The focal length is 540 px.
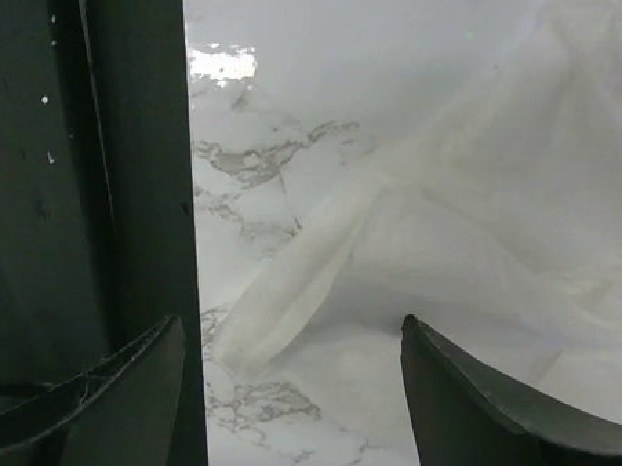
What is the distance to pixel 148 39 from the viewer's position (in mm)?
162

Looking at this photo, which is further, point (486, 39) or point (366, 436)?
point (366, 436)

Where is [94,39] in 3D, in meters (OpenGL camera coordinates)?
(-0.067, 0.060, -0.168)

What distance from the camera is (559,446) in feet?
0.215

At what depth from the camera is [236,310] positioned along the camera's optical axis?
20.3 centimetres

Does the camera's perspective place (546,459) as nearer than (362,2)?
Yes

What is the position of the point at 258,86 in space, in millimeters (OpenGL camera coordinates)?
(-16, 44, -164)

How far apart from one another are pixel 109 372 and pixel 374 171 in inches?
4.04

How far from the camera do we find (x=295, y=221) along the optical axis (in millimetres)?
183

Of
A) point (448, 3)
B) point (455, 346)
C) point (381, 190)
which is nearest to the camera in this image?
point (455, 346)

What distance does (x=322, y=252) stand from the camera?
7.41 inches

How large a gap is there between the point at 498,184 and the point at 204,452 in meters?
0.176

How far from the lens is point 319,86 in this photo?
16.2cm

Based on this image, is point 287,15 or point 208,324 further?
point 208,324

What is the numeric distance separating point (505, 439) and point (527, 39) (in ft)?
0.380

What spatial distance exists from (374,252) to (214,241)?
0.056 meters

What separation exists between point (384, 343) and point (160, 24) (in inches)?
5.26

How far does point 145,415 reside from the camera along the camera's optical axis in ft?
0.365

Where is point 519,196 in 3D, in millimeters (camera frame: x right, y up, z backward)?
(66, 11, -172)

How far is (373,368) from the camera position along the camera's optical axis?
0.209 m

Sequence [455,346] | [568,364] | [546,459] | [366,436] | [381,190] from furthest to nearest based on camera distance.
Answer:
[366,436] > [568,364] > [381,190] > [455,346] > [546,459]

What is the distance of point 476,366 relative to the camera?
10.8cm

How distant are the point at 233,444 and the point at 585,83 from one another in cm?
19.6
